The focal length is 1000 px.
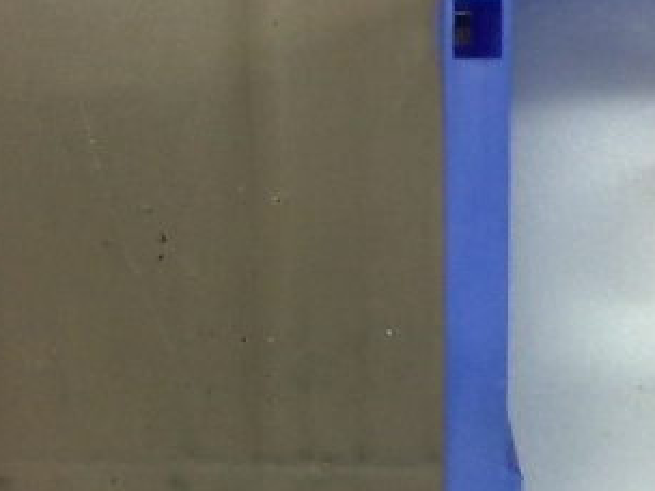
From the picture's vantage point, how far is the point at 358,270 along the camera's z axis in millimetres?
312

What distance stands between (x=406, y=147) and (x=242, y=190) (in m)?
0.052

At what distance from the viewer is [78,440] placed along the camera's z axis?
0.333 m

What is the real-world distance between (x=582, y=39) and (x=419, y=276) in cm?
8.8

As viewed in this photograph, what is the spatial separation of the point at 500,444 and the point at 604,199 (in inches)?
4.69

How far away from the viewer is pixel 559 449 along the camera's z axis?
29.8 cm

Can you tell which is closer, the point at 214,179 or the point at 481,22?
the point at 481,22

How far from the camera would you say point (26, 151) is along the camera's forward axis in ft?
1.031

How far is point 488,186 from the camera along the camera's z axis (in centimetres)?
17.6

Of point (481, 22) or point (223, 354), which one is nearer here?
point (481, 22)

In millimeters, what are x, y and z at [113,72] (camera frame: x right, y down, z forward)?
(-65, -53, 306)

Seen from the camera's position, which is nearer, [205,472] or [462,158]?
[462,158]

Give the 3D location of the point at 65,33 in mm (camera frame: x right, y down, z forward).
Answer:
(-78, -64, 305)

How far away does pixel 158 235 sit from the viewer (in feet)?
1.037

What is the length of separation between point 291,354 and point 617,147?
0.394 feet

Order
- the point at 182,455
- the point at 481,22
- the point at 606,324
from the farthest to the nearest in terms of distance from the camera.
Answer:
the point at 182,455, the point at 606,324, the point at 481,22

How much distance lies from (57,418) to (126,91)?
0.357ft

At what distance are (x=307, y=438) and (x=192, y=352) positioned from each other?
0.046 metres

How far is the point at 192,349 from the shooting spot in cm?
32.3

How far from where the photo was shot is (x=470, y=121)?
0.572ft

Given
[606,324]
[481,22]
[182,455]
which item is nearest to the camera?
[481,22]

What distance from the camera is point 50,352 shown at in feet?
1.074

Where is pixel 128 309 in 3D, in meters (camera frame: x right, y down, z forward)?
(-0.063, 0.020, 0.322)
